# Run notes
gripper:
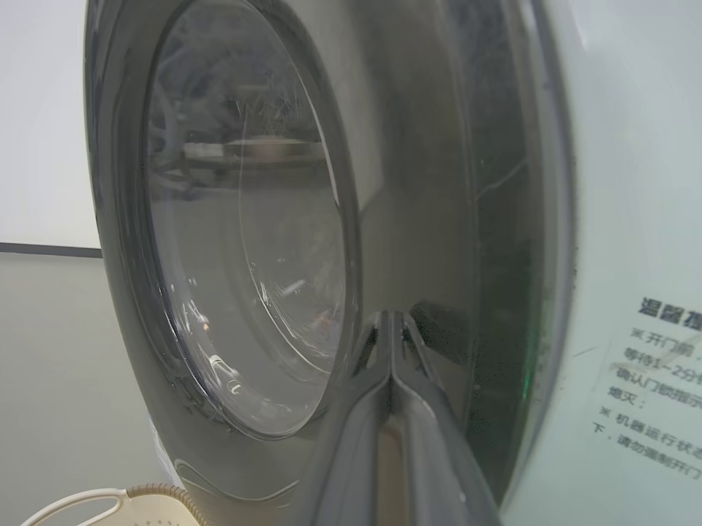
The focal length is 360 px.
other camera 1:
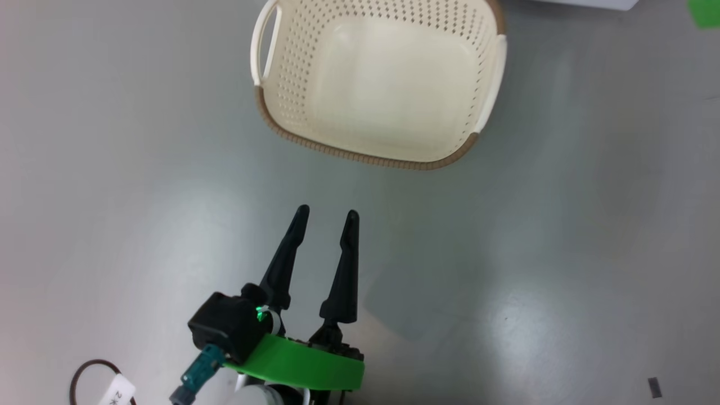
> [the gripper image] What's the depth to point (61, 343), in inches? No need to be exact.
33 inches
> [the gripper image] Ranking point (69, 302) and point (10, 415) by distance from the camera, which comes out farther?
point (69, 302)
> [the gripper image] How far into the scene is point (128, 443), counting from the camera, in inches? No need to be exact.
23 inches
